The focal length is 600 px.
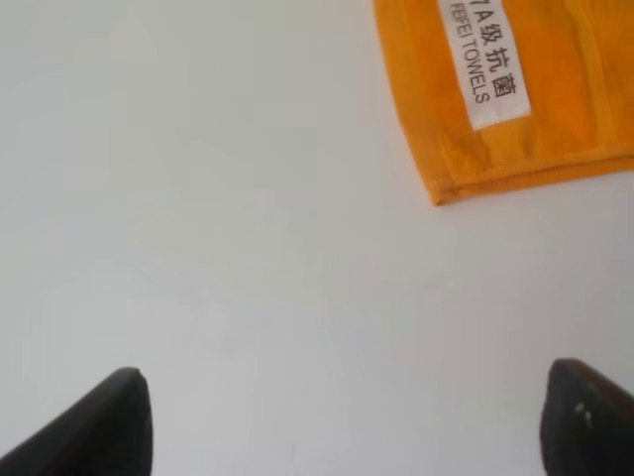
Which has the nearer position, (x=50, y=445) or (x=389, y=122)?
(x=50, y=445)

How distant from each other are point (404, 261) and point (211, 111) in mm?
143

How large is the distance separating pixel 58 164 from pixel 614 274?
317 mm

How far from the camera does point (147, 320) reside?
343 mm

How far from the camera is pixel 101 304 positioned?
351 mm

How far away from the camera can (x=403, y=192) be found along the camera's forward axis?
12.67 inches

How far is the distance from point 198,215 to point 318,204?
0.070 meters

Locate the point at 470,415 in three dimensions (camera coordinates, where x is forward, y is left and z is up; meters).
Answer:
(0.300, -0.076, -0.088)

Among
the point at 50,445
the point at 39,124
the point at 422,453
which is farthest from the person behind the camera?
the point at 39,124

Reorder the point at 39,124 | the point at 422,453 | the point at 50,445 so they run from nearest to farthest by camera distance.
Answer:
the point at 50,445 → the point at 422,453 → the point at 39,124

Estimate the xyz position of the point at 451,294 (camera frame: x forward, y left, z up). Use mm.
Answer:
(309, -69, -30)

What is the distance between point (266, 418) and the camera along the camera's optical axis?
12.60 inches

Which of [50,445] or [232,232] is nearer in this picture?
[50,445]

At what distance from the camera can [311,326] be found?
322mm

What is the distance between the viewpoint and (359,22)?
13.45 inches

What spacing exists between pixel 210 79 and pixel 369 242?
0.136m

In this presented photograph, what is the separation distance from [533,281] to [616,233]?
0.150 feet

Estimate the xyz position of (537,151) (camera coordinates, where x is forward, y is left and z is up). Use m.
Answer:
(0.301, -0.110, 0.042)

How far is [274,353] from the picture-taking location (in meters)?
0.324

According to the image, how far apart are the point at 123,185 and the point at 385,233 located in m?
0.159

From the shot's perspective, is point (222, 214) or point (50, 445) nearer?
point (50, 445)

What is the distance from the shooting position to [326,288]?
32.3 centimetres

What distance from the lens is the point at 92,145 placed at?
368mm
